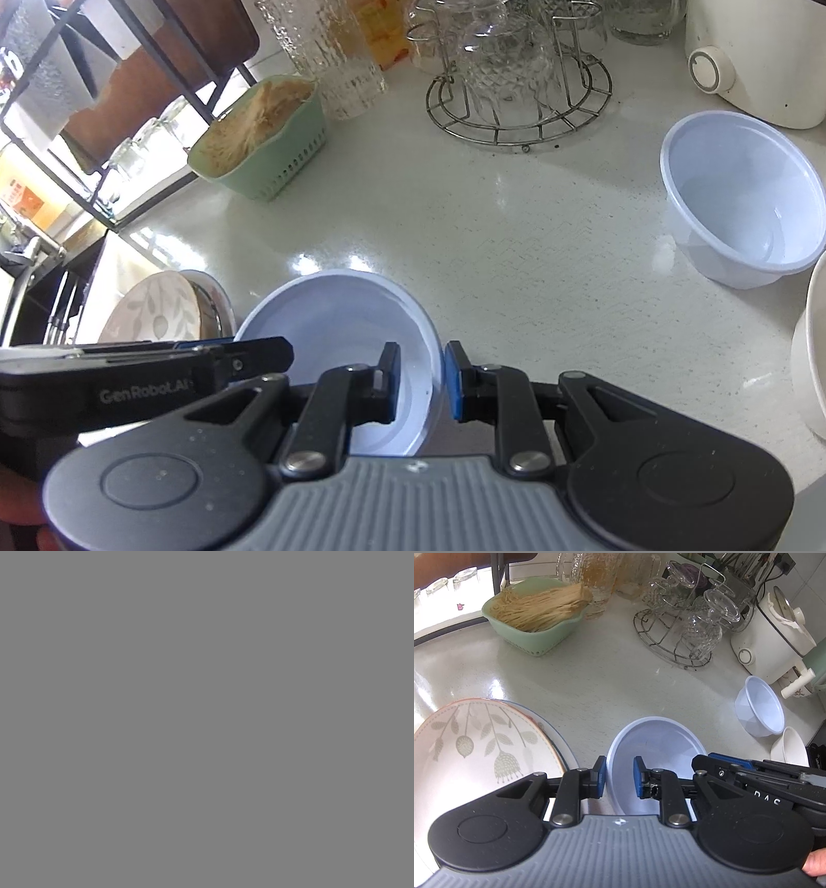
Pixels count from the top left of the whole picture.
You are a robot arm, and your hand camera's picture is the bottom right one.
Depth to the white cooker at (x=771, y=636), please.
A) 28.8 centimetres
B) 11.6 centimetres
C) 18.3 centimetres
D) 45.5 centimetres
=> A)
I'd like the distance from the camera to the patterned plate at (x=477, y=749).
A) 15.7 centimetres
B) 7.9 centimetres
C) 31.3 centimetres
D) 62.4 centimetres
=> A)
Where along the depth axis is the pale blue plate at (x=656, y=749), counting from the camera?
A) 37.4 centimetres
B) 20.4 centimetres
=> B)
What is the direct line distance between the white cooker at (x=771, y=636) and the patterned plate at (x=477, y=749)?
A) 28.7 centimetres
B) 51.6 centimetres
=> B)
